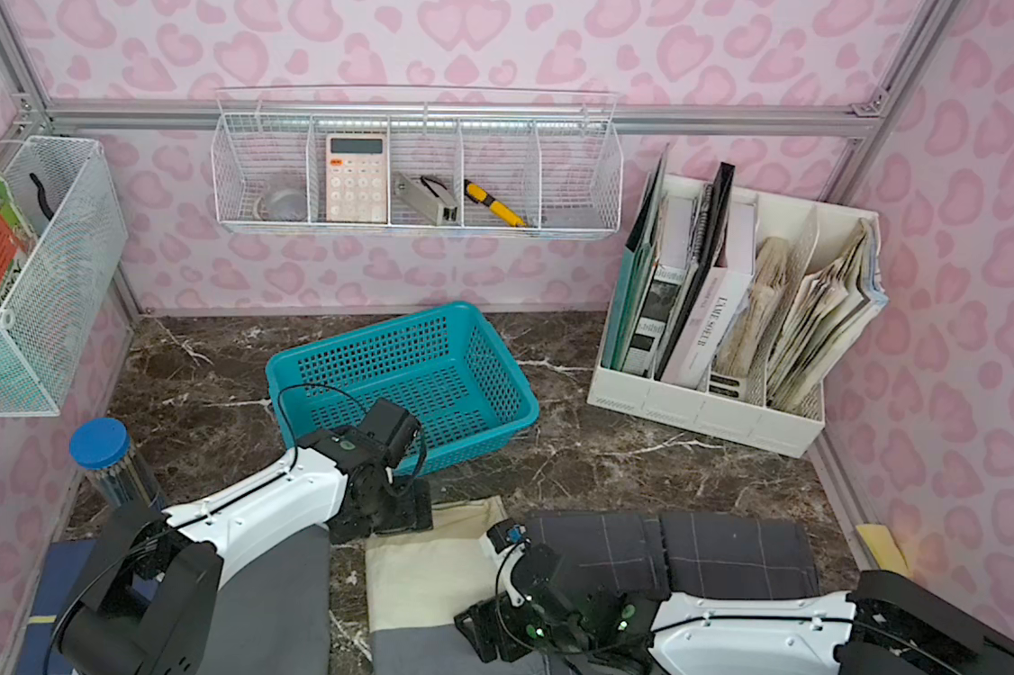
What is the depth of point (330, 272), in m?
1.21
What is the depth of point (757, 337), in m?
1.05
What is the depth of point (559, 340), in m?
1.19
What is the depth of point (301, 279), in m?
1.22
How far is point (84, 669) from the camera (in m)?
0.47
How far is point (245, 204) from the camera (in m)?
1.02
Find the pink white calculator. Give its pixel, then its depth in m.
(356, 193), 0.968 m
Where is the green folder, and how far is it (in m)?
(636, 268), 0.893 m
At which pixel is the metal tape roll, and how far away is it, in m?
(286, 207), 0.982 m
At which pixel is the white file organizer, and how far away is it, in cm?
(734, 310), 94.8 cm
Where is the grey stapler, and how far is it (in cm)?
(433, 204), 91.3 cm
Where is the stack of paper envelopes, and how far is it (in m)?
(819, 319), 0.940 m
